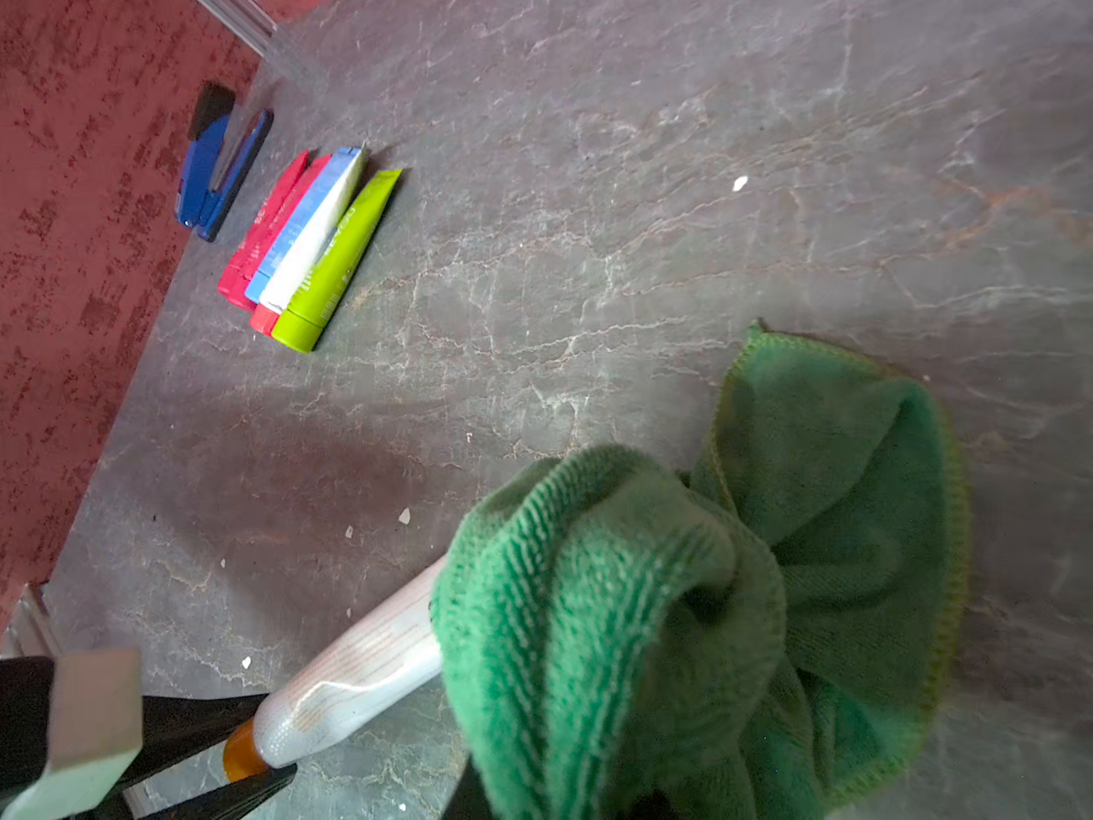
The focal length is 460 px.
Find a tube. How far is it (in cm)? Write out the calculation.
Pixel: (385, 656)
Endpoints: (324, 650), (374, 716)
Apparent size = sqrt((374 - 324)**2 + (716 - 650)**2) = 83 px
Real size ~ 3.5 cm
Depth = focal length * real size / apparent size = 460 * 3.5 / 83 = 19.4 cm
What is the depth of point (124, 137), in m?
0.576
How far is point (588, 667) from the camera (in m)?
0.062
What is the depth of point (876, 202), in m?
0.185
